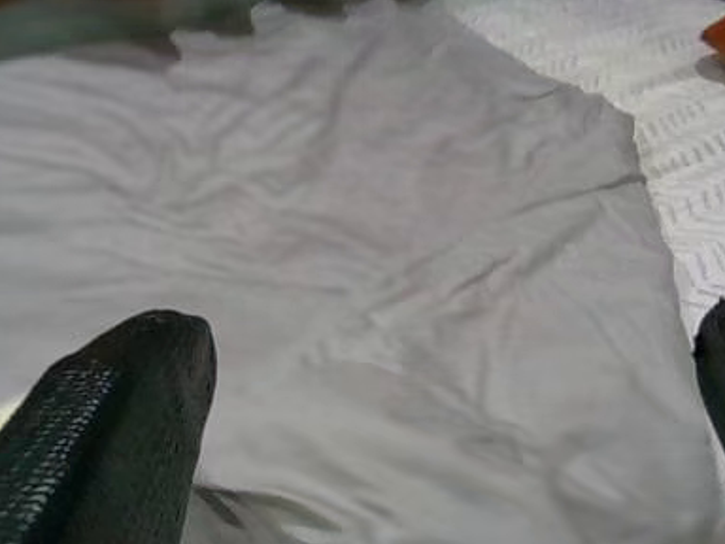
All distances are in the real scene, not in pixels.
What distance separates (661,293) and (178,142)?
0.561 metres

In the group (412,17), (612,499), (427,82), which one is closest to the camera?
(612,499)

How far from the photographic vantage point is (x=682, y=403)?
0.461 m

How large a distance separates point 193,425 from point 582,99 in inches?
32.36

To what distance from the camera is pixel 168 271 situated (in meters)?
0.670

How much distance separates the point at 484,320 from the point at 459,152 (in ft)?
1.023

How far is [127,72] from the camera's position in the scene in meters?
1.029

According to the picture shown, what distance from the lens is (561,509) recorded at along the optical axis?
397mm

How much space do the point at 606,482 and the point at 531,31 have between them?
84.3cm

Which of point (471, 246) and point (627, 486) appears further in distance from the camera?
point (471, 246)

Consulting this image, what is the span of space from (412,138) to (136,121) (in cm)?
33.6

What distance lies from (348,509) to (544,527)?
3.96 inches

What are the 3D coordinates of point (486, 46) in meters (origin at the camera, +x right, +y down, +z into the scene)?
(0.166, -0.302, 1.018)

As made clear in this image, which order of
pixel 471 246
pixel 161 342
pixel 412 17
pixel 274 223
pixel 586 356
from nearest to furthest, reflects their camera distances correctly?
pixel 161 342 → pixel 586 356 → pixel 471 246 → pixel 274 223 → pixel 412 17

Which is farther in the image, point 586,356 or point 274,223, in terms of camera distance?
point 274,223

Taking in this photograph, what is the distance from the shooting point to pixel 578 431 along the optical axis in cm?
44.3

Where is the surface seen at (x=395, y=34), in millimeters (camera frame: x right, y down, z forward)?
(48, -336, 1086)

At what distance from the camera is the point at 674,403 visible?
461 mm

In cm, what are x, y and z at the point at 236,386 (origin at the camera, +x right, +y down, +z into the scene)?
(-7.4, 6.8, 46.3)

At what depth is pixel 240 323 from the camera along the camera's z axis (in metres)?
0.600

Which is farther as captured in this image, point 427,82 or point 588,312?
point 427,82

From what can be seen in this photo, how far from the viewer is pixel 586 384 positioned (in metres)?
0.472

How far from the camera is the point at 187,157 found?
0.847 metres
